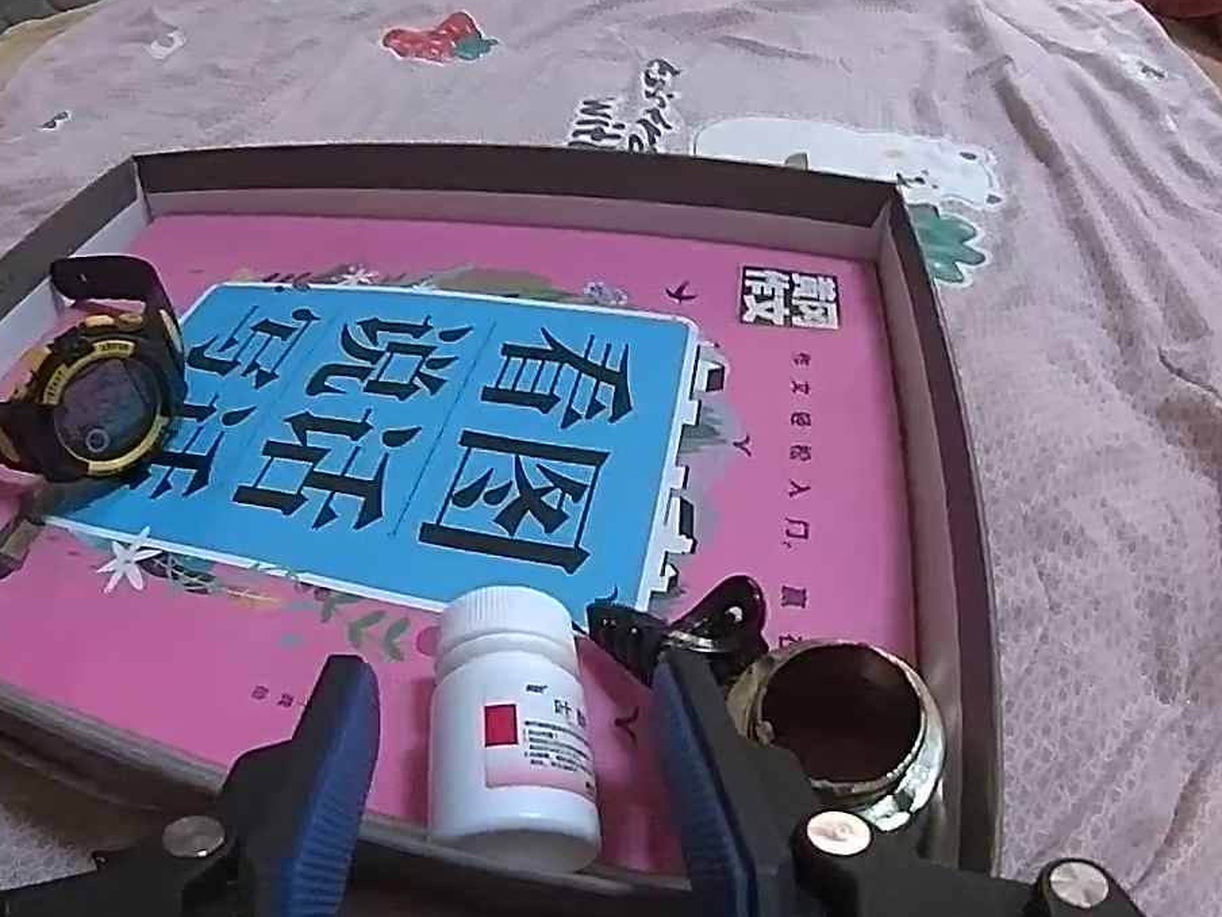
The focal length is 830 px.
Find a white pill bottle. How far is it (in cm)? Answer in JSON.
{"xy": [511, 721], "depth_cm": 12.3}
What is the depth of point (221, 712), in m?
0.156
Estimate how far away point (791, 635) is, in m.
0.160
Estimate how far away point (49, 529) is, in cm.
19.6
